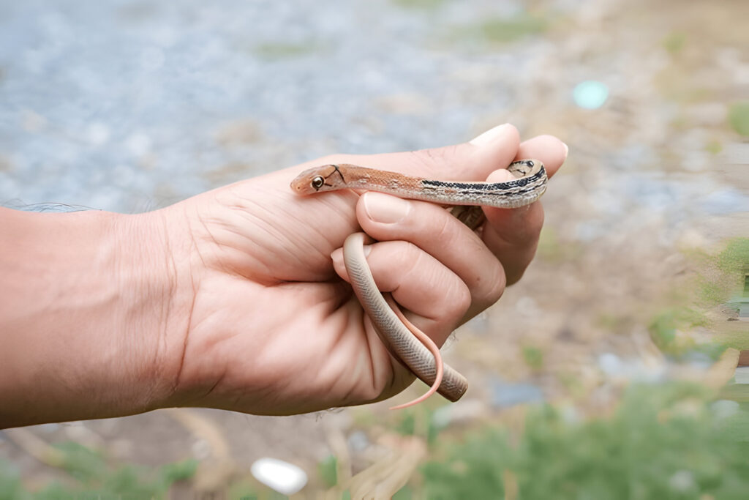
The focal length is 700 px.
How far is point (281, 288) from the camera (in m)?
0.241
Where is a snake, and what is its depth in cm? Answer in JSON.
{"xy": [360, 271], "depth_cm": 22.2}
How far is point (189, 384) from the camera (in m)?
0.226
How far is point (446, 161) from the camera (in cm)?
25.1
